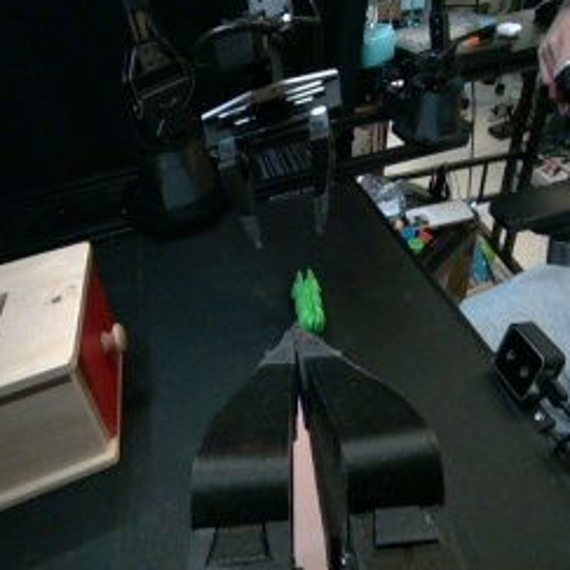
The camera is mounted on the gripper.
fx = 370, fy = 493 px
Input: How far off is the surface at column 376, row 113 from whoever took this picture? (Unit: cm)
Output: 83.2cm
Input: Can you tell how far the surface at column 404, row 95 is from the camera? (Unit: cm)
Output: 75.1cm
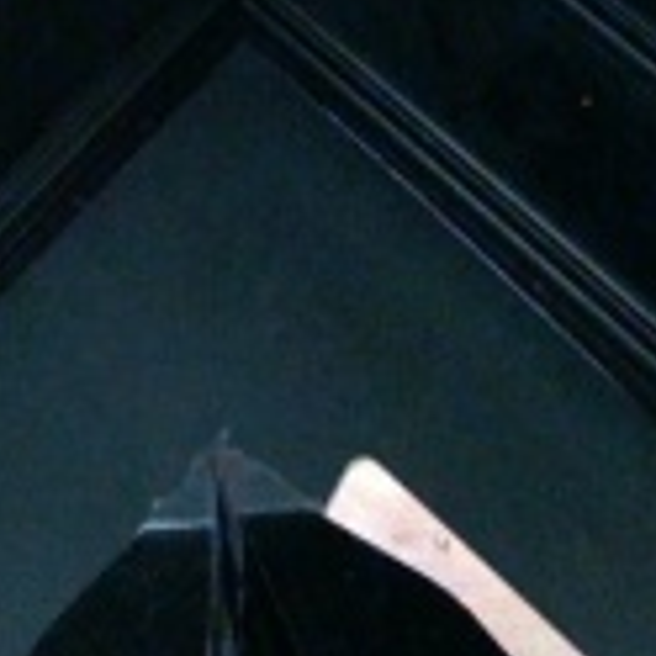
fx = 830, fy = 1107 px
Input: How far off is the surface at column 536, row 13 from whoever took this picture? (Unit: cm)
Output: 55.3cm
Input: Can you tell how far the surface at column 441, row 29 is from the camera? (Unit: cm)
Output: 52.5cm
